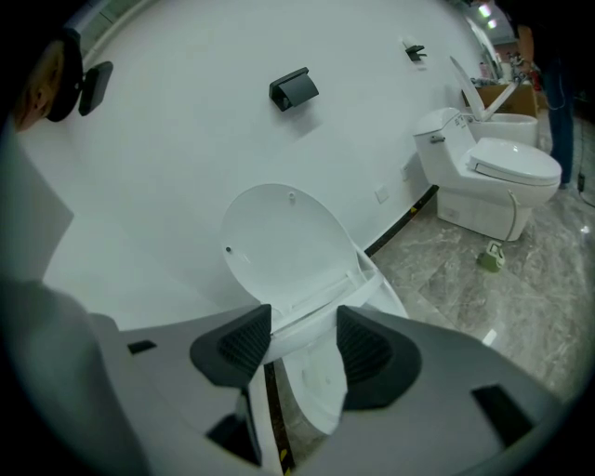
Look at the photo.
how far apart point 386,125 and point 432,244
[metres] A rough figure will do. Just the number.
0.76
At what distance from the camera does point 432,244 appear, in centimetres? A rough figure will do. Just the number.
67
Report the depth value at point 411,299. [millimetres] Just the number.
576
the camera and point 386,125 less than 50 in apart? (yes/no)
Yes.
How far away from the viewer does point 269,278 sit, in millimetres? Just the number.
429
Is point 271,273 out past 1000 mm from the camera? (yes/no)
No.
